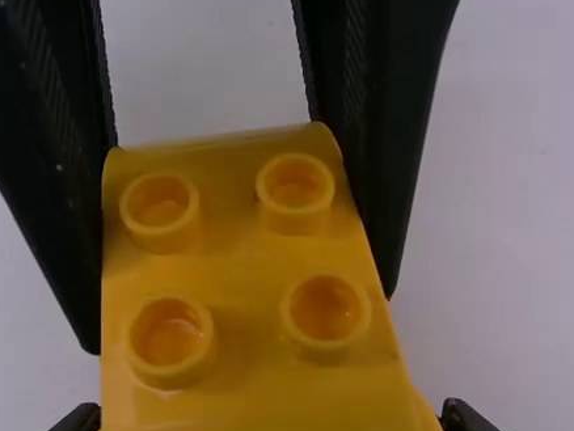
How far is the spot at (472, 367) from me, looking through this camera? 111 millimetres
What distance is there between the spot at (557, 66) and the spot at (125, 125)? 132 millimetres
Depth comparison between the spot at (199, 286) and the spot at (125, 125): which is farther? the spot at (125, 125)
